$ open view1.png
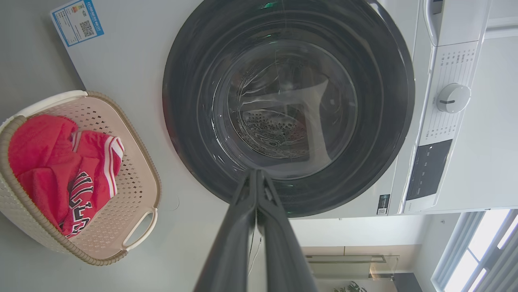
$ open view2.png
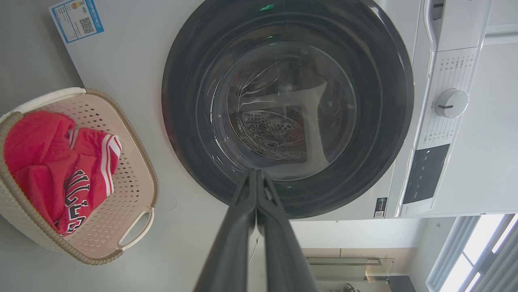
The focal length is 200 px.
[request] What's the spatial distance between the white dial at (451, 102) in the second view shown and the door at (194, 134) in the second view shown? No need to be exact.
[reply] 49 centimeters.
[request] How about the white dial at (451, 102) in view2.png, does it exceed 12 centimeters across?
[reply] Nope.
